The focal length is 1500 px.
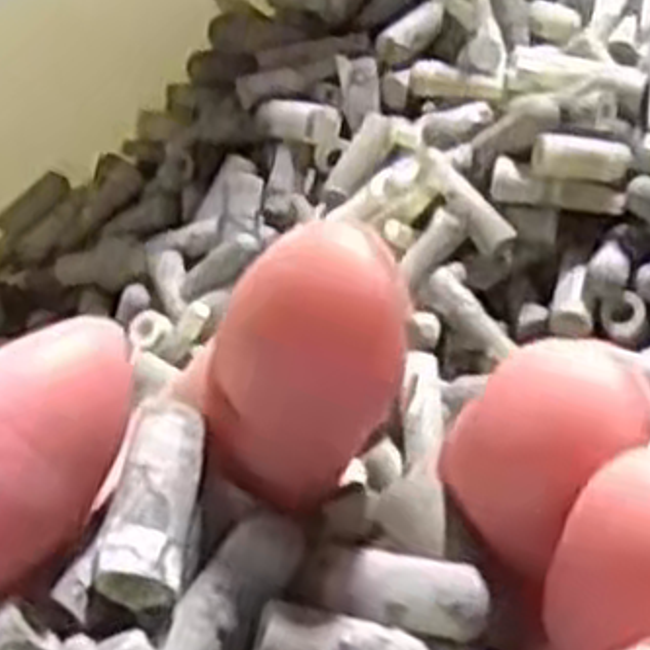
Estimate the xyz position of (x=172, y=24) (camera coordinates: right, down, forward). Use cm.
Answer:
(-2.9, -5.6, 27.9)

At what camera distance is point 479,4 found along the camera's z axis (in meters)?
0.266

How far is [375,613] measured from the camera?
0.122 metres

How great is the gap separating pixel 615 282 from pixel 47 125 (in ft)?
0.351

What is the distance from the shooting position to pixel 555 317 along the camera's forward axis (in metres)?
0.233

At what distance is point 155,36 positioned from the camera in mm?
278

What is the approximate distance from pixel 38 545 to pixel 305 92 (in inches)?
6.27

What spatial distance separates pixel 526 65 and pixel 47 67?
0.276 feet

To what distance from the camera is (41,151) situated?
27.3 cm

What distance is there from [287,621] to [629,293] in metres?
0.127

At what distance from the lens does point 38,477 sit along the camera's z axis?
0.117 meters

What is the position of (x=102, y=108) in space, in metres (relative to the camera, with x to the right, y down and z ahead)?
(-0.042, -0.041, 0.278)

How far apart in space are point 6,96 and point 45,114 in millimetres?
11

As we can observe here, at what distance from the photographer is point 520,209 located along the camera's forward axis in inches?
9.32

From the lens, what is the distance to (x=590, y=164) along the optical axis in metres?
0.232

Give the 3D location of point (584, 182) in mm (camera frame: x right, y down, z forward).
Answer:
(39, -22, 233)

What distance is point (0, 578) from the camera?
11.8 centimetres

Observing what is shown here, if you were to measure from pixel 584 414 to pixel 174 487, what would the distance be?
3.3 cm
